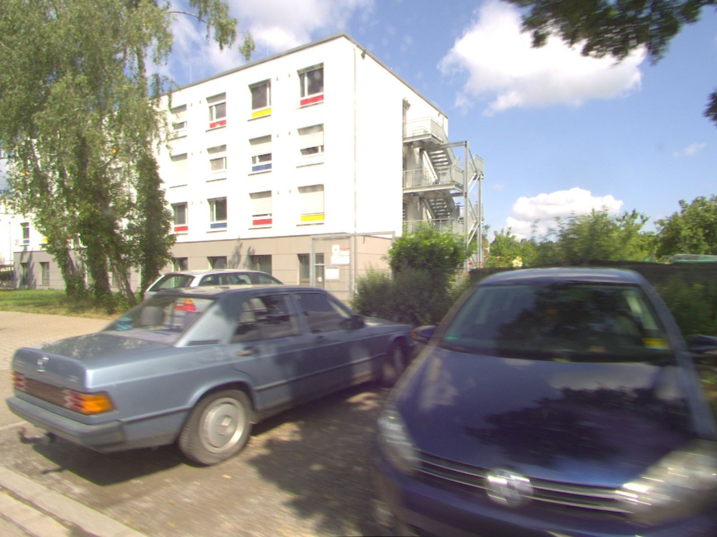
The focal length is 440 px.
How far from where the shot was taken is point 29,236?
38910 mm

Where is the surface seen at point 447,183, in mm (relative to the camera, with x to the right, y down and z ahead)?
(4895, -4469, 24033)

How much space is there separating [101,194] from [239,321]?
11468mm

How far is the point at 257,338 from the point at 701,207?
21.8 m

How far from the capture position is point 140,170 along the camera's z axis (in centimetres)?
1191

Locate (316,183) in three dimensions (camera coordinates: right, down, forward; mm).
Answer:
(-2036, -3986, 21646)

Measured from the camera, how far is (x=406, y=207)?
26836 mm

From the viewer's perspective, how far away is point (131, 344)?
337 cm

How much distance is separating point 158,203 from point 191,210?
12962 millimetres

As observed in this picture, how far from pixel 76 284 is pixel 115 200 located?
6.03m

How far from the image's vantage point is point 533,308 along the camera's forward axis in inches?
150

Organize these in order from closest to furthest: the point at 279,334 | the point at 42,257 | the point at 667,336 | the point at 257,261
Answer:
the point at 667,336 → the point at 279,334 → the point at 257,261 → the point at 42,257

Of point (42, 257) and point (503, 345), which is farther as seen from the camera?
point (42, 257)

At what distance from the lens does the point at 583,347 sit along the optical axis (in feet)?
11.4

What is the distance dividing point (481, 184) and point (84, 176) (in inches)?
829

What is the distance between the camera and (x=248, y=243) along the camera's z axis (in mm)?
24153

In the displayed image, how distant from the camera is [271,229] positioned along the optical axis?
916 inches

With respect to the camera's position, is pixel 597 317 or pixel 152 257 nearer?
pixel 597 317

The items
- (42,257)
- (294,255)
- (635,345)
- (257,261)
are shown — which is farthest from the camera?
(42,257)

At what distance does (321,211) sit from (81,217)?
10.9 m

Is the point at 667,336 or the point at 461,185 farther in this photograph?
the point at 461,185

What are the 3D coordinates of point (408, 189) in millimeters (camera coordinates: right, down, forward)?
(2935, -4346, 25362)

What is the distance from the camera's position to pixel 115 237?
12924 mm
